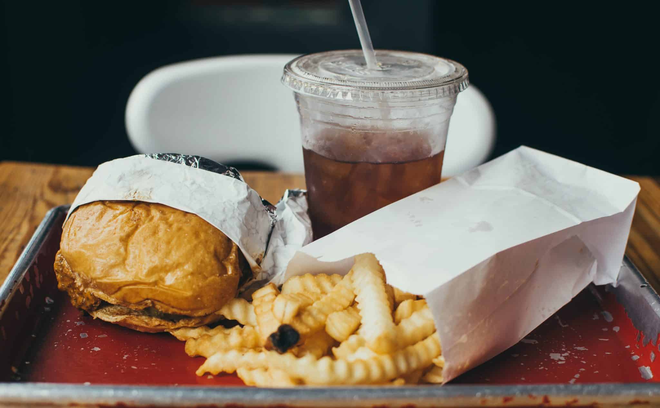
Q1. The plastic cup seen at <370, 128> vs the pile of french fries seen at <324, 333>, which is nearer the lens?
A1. I'd say the pile of french fries.

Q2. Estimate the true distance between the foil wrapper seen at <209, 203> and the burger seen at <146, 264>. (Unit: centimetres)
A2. Around 5 centimeters, point to point.

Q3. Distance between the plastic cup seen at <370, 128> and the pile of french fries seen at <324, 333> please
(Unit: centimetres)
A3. I'd say 13 centimeters.

